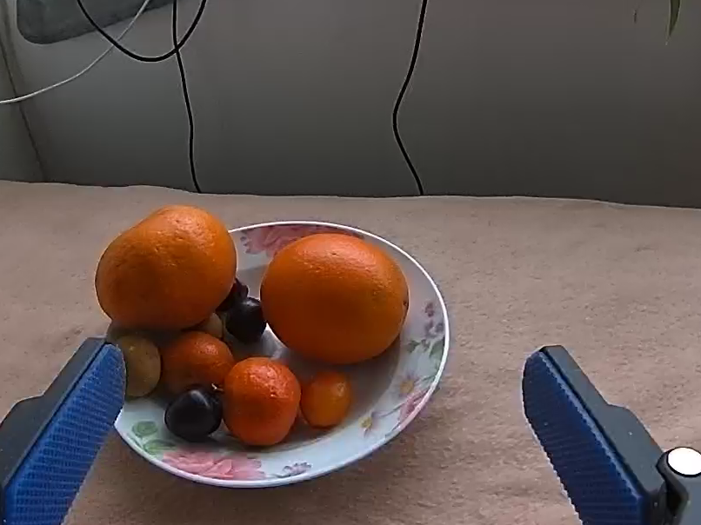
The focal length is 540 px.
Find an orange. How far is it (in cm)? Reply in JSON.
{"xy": [333, 294], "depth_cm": 23.9}
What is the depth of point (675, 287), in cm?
28.3
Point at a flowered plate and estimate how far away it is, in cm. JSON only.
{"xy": [396, 383], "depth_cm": 23.8}
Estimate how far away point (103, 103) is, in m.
0.583
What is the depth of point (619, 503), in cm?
6.3
